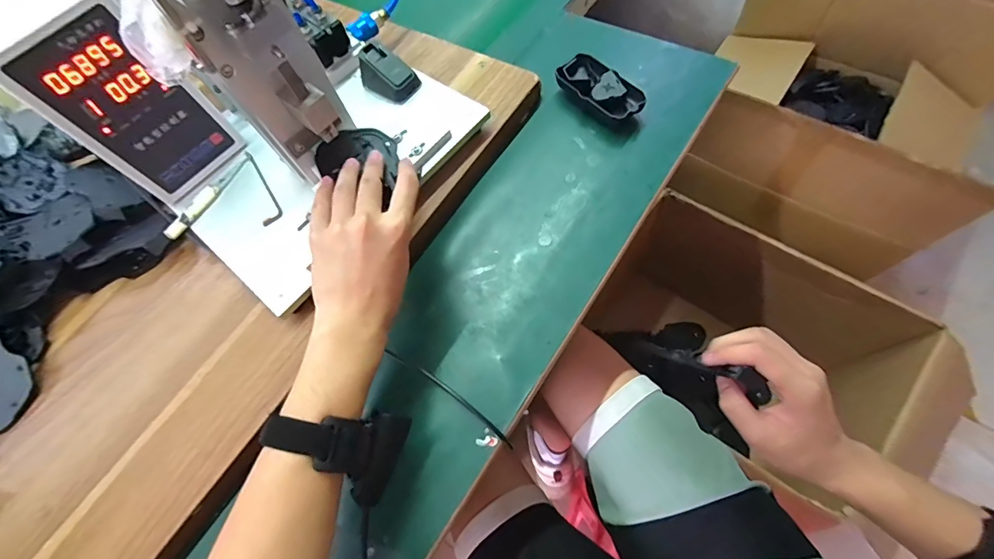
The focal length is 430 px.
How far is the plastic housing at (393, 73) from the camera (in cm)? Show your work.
Opposite edges: (357, 54), (415, 93)
Real span ≈ 7.9 cm
Span in pixels = √((415 - 357)² + (93 - 54)²) = 70 px
Depth = focal length × real span / span in pixels = 430 × 7.9 / 70 = 48.5 cm
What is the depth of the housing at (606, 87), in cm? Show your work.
Opposite edges: (565, 62), (635, 115)
Real span ≈ 10.2 cm
Span in pixels = √((635 - 565)² + (115 - 62)²) = 88 px
Depth = focal length × real span / span in pixels = 430 × 10.2 / 88 = 49.8 cm
